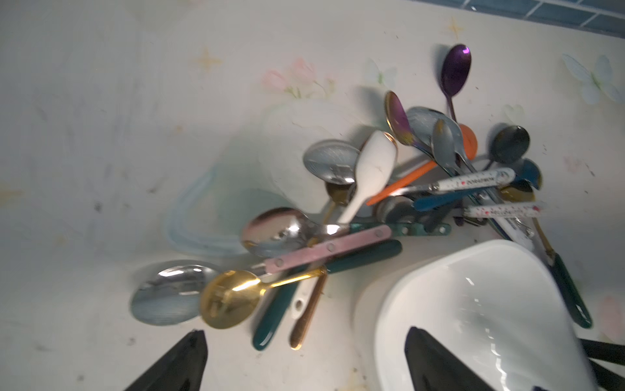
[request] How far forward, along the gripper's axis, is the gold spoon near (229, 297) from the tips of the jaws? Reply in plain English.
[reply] The fingertips would draw level with the gold spoon near (229, 297) after a forward move of 5.4 cm.
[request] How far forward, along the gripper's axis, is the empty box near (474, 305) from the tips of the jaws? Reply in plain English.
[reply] The fingertips would draw level with the empty box near (474, 305) after a forward move of 9.6 cm.
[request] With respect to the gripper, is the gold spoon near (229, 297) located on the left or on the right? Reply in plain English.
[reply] To reach the gold spoon near (229, 297), the hand has to go left.
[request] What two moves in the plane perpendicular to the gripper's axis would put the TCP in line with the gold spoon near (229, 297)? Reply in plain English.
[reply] Aligning the claw with the gold spoon near (229, 297) in the gripper's frame takes 5.8 cm to the left and 4.3 cm down.
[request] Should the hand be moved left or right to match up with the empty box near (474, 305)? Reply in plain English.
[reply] To reach the empty box near (474, 305), the hand has to go right.
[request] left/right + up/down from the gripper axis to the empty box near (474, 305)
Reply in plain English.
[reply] The alignment correction needed for the empty box near (474, 305) in gripper coordinates is 17.4 cm to the right and 10.3 cm down.
